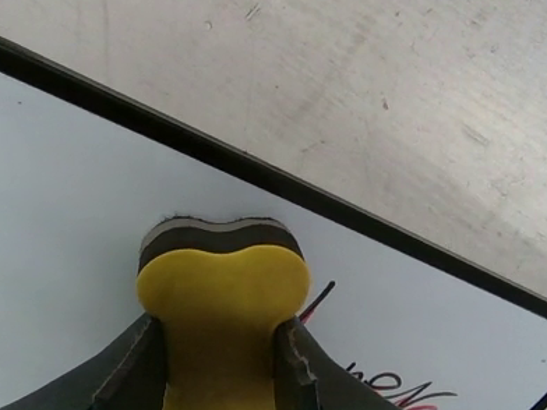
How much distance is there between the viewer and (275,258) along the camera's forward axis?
12.4cm

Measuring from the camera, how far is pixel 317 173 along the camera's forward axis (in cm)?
23.5

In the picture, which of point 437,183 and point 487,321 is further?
point 437,183

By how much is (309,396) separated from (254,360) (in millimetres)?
50

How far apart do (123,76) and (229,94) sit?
1.98 inches

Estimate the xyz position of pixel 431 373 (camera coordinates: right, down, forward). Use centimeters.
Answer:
(5.0, 5.3, 17.1)

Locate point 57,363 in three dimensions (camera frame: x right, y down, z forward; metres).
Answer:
(-0.061, 0.045, 0.148)

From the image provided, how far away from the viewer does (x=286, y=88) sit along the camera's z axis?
23.5cm

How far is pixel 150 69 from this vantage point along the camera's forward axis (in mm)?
246

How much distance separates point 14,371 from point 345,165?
0.149 m

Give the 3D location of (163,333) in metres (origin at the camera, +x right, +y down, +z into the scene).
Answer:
(-0.027, 0.031, 0.129)

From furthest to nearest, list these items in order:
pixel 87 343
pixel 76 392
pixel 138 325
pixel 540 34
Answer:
1. pixel 540 34
2. pixel 87 343
3. pixel 138 325
4. pixel 76 392

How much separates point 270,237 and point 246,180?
0.054ft

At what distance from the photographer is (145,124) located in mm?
118

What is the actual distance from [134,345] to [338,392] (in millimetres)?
47

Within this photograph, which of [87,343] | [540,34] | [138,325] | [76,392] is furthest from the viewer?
[540,34]

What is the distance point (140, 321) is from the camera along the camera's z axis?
128 millimetres

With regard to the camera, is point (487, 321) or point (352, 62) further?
point (352, 62)

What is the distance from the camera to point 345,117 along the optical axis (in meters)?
0.231

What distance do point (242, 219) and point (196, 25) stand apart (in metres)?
0.132

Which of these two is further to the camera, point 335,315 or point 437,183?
point 437,183

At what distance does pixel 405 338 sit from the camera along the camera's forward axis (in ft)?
0.538

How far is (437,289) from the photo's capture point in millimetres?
158
